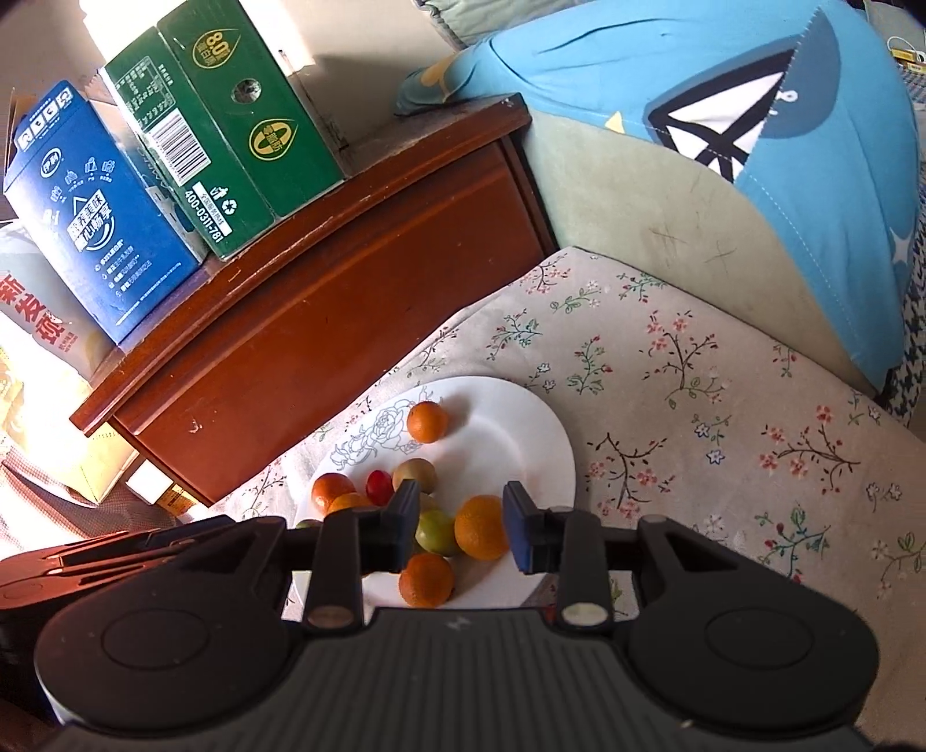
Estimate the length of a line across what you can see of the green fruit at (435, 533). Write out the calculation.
Real size ~ 2.5 cm
Endpoints: (430, 510), (440, 555)
Apparent size = sqrt((440 - 430)**2 + (555 - 510)**2) = 46 px
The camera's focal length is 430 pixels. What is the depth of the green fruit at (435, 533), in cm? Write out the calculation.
Distance from the camera = focal length * real size / apparent size = 430 * 2.5 / 46 = 23.4 cm
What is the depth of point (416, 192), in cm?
32.4
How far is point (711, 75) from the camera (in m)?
0.141
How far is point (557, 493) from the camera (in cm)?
22.4
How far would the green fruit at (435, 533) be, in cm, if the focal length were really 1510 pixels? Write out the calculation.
Distance from the camera = focal length * real size / apparent size = 1510 * 2.5 / 46 = 82.1 cm
